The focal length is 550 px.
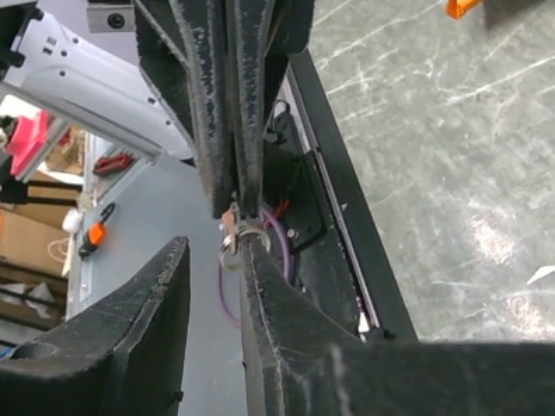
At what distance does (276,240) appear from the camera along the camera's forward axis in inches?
25.07

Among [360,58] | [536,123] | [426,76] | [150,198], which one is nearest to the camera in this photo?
[536,123]

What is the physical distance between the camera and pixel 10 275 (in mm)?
2204

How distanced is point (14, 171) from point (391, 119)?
1.196m

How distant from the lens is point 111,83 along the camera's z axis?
510 mm

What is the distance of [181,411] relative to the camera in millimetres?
658

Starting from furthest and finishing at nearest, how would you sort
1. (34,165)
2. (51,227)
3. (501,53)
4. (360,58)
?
(51,227) > (34,165) > (360,58) > (501,53)

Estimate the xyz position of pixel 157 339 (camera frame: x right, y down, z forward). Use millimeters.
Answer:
(-23, 25, 104)

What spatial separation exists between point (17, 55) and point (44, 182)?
5.696 ft

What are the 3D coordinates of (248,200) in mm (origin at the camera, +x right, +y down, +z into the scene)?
(-7, -2, 137)

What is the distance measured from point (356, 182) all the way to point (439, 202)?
107 mm

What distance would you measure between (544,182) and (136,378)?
17.18 inches

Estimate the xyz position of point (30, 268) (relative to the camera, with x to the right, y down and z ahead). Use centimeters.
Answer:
(-104.0, 25.4, 225.2)

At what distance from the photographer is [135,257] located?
2.885ft

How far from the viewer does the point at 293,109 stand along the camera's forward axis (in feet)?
2.378

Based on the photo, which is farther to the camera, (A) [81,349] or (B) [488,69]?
(B) [488,69]

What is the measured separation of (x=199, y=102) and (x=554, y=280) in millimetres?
372

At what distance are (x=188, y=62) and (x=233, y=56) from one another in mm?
12

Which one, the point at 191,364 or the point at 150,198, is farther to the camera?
the point at 150,198

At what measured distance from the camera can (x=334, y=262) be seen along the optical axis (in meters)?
0.577

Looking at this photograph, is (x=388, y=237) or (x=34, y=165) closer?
(x=388, y=237)

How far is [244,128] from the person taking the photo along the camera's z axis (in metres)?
0.134

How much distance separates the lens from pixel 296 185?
2.146 feet
